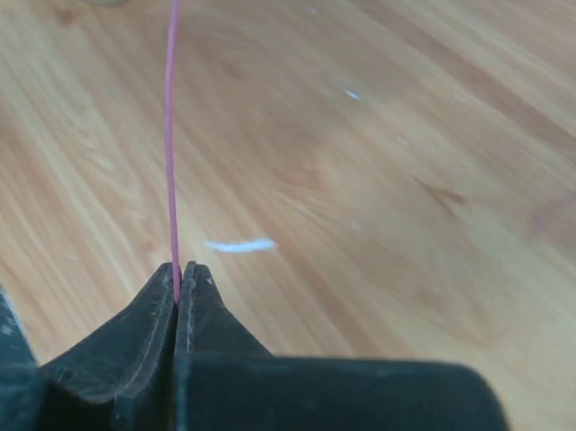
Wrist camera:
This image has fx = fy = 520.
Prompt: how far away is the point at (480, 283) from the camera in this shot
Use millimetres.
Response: 245 millimetres

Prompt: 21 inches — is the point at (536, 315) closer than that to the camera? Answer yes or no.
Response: Yes

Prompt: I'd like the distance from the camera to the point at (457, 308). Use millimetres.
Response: 240 millimetres

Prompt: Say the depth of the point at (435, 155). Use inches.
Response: 11 inches

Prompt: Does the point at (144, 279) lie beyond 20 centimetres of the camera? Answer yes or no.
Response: Yes

